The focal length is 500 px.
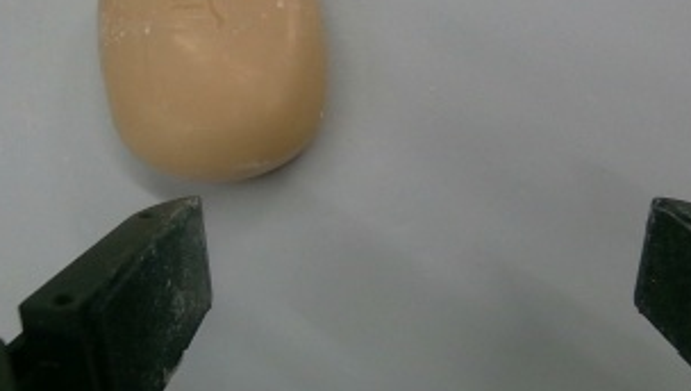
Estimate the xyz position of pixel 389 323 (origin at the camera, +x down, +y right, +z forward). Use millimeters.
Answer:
(31, 11, 120)

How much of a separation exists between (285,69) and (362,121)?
2.8cm

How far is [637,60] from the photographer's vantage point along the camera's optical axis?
0.459 ft

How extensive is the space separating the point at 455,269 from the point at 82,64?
12.1 cm

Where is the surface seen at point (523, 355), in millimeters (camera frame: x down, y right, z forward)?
(38, 43, 116)

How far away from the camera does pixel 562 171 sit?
0.426 ft

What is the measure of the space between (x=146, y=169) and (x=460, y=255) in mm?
87

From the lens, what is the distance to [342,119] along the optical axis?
138 millimetres

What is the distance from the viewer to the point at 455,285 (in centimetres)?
12.2

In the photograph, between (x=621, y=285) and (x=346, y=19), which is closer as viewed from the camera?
(x=621, y=285)

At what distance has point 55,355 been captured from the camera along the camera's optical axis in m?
0.062

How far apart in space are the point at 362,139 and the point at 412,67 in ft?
0.090

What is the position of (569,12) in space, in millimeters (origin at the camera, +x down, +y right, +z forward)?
(-56, 69, 146)

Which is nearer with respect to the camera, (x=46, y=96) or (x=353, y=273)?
(x=353, y=273)

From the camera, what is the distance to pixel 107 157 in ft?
0.456

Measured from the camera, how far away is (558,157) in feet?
0.430

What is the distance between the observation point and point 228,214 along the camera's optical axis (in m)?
0.131

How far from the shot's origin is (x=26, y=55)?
0.496 ft

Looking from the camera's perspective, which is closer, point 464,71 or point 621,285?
point 621,285

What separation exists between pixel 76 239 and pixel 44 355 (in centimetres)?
7.7

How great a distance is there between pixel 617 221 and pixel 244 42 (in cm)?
10.5
